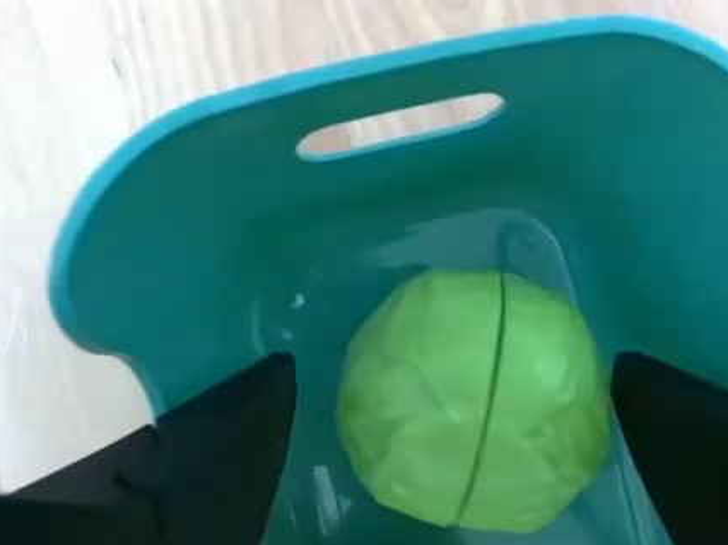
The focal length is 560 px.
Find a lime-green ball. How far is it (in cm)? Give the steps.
Pixel: (475, 398)
Endpoints: (458, 526), (494, 271)
Size in pixels = √((494 - 458)² + (526 - 271)²) = 258 px
True size ≈ 4.3 cm
Depth = focal length × true size / size in pixels = 560 × 4.3 / 258 = 9.3 cm
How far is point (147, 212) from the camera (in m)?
0.072
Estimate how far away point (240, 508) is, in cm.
8.1
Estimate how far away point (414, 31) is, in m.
0.131
